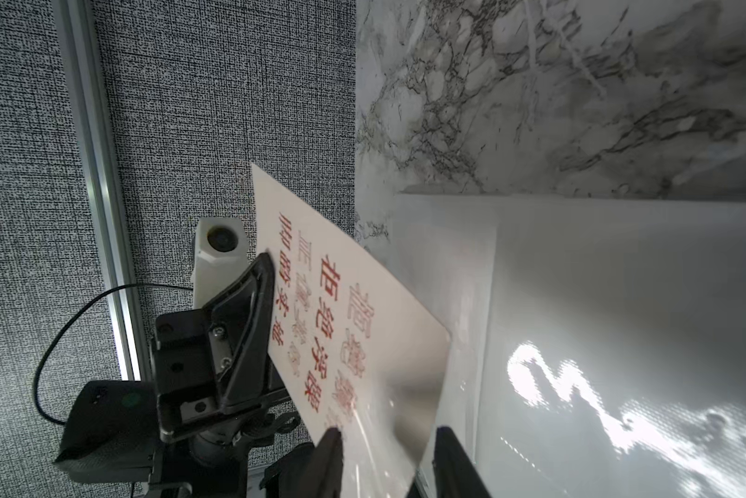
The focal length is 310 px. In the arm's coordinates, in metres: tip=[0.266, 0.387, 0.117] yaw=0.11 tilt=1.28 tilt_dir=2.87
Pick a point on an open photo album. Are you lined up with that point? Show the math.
Open photo album: at (630, 337)
Where the gripper would land if lowered vertically: (397, 446)
Gap right in the image ~ 0.008 m
Gap up in the image ~ 0.026 m
Image right, in the arm's axes = (cos(yaw), sin(yaw)) = (cos(0.11), sin(0.11)) = (0.994, 0.110)
Image up, in the arm's axes = (-sin(yaw), cos(yaw)) = (-0.110, 0.994)
Move = gap right * image right + gap up * image up = 0.008 * (0.994, 0.110) + 0.026 * (-0.110, 0.994) = (0.005, 0.027) m
Target = tip + move = (0.266, 0.387) + (0.005, 0.027) = (0.271, 0.414) m
Distance to move = sqrt(0.005**2 + 0.027**2) = 0.027 m
Lined up (within 0.02 m)? 0.027 >= 0.02, so no
